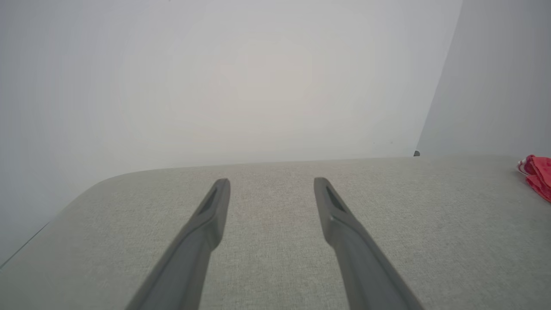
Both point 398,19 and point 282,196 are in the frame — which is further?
point 398,19

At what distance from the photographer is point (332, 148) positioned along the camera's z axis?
0.728 m

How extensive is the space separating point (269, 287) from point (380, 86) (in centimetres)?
63.9

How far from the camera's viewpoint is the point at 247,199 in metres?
0.339

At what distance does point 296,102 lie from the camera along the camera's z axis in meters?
0.641

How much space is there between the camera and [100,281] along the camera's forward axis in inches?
8.72

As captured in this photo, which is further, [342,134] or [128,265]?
[342,134]

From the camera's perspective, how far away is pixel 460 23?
0.592 metres

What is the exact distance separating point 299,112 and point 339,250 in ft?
1.989

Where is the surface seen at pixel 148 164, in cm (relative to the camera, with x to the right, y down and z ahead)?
(-41.4, 5.5, 67.5)

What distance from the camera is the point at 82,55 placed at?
1.672ft

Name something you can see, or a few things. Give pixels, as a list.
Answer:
- garment (539, 175)

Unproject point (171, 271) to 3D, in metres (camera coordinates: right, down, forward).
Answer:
(-0.030, 0.035, 0.059)

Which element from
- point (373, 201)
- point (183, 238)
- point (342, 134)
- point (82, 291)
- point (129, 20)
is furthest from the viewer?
point (342, 134)

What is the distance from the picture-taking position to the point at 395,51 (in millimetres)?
607

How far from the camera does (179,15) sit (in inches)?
19.81

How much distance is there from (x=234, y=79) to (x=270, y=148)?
24.3 centimetres

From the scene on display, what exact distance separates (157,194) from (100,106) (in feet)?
1.330
